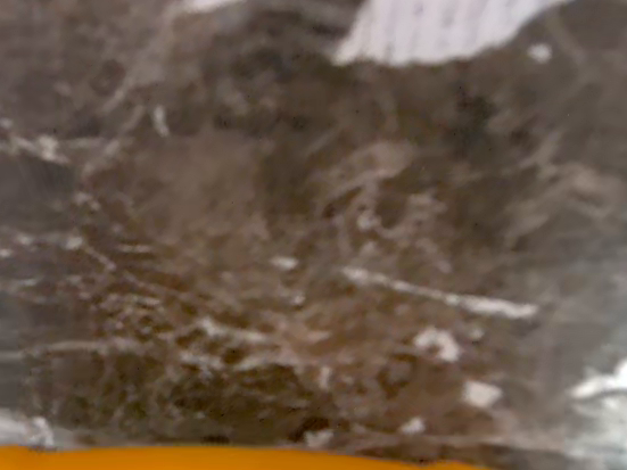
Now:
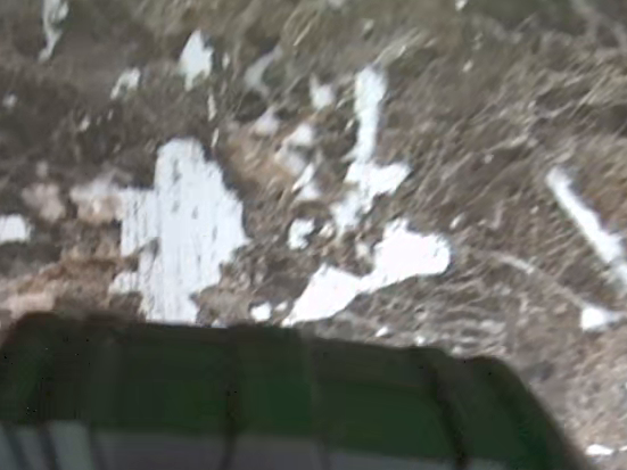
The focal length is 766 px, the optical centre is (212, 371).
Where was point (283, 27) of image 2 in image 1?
out of view
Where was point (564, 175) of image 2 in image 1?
out of view
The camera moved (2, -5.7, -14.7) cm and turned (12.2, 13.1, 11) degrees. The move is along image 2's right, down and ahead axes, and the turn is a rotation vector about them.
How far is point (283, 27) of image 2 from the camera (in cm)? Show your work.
Match in image 1: out of view, so can't triangulate
Depth by eye: about 19.5 cm
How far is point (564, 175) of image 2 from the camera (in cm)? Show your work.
Match in image 1: out of view, so can't triangulate
Depth by eye: about 20.9 cm
